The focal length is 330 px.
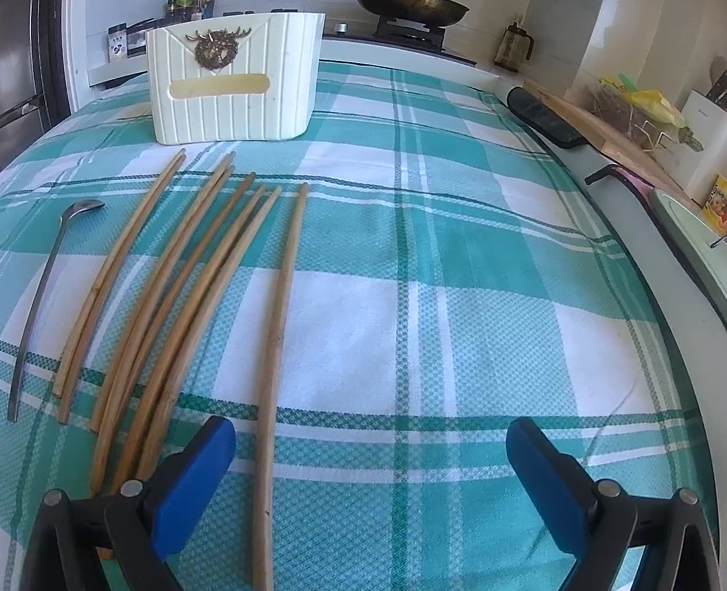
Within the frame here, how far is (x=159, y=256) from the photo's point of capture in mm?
163

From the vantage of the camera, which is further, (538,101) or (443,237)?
(538,101)

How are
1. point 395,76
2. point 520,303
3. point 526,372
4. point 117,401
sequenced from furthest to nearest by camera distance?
point 395,76 → point 520,303 → point 526,372 → point 117,401

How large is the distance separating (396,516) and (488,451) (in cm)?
4.8

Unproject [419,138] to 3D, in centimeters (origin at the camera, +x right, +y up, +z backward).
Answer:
(5.8, 16.7, -31.8)

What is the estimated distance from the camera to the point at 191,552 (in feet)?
0.251

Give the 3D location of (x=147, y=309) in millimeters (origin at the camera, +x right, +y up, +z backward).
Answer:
(-105, -5, -135)

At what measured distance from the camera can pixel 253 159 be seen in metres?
0.245

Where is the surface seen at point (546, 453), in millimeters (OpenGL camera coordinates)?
(53, -44, -76)

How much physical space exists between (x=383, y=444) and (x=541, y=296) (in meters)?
0.137

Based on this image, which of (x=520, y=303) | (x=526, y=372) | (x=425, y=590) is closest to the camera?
(x=425, y=590)

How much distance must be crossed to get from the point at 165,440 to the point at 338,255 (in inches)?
5.02

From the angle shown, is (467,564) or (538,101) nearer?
(467,564)

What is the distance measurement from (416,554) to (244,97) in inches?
12.86

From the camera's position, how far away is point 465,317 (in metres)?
0.166

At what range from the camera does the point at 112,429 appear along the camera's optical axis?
95mm

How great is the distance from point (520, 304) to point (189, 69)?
316 millimetres

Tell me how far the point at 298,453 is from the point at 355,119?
33.8cm

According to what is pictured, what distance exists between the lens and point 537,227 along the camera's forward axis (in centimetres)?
23.8

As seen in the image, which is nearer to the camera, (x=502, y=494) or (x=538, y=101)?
(x=502, y=494)

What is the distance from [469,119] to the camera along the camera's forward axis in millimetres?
411

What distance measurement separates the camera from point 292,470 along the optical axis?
106 mm

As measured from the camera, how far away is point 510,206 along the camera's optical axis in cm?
25.3
